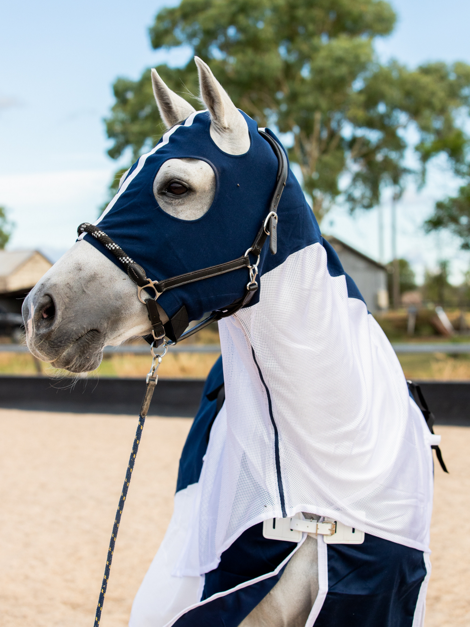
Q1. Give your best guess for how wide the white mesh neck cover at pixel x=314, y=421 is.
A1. 0.49 m.

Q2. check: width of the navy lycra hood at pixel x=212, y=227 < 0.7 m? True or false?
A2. True.

